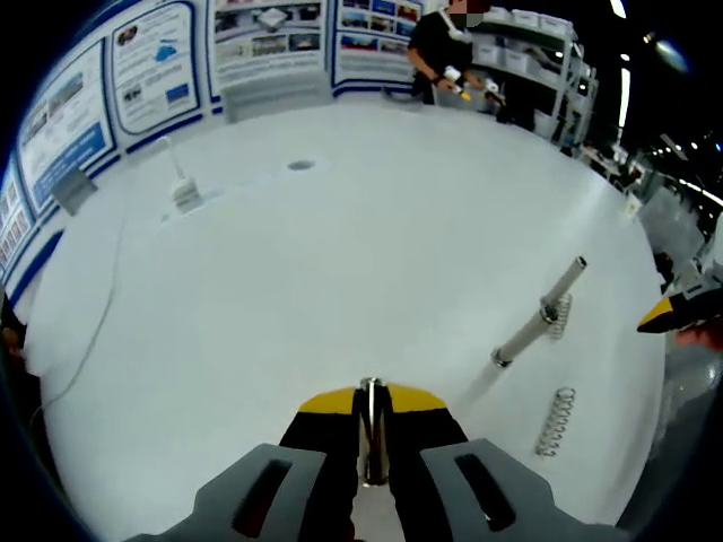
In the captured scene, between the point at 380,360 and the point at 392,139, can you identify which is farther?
the point at 392,139

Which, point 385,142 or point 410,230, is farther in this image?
point 385,142

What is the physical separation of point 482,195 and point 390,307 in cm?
23.2

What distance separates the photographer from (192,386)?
0.371 feet

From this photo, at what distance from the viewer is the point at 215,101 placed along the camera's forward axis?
1141 mm

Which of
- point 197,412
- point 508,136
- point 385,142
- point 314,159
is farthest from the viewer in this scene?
point 508,136

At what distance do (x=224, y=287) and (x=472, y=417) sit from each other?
19.8 centimetres

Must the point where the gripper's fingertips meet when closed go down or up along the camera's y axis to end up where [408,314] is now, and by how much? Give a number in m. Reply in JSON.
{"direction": "up", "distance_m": 0.032}

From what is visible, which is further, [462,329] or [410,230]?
[410,230]

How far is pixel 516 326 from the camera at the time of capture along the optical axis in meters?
0.157

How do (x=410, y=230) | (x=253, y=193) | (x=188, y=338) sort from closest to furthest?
(x=188, y=338) → (x=410, y=230) → (x=253, y=193)

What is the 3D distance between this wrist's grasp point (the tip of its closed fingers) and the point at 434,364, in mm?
45

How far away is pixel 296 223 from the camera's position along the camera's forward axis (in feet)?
0.731

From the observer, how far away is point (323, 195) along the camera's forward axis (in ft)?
0.846

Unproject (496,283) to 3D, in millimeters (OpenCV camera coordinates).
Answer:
(112, 7, 184)

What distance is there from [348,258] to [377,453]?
144 millimetres

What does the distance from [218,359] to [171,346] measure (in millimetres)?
47

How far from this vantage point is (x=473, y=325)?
157 mm

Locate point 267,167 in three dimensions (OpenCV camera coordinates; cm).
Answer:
(-14.8, -16.4, 31.4)

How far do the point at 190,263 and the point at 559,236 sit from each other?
44.1cm

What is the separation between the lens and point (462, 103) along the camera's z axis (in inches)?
41.37

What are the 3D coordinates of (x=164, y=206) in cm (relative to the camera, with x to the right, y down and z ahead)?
(-30.0, -10.5, 25.2)

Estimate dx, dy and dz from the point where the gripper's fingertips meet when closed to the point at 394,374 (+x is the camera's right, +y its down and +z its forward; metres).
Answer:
(0.014, 0.000, 0.018)

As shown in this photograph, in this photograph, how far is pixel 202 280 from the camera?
170 millimetres

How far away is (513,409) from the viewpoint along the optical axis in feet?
0.377

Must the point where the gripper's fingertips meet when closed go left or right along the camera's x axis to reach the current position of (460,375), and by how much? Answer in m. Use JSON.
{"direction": "right", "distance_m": 0.056}

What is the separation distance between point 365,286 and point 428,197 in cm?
15.8
